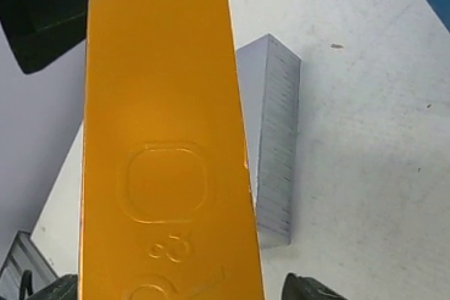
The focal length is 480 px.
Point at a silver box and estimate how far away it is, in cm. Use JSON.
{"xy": [268, 68], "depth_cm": 38.3}
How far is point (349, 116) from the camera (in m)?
0.362
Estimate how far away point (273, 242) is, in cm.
37.3
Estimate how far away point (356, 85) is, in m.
0.365
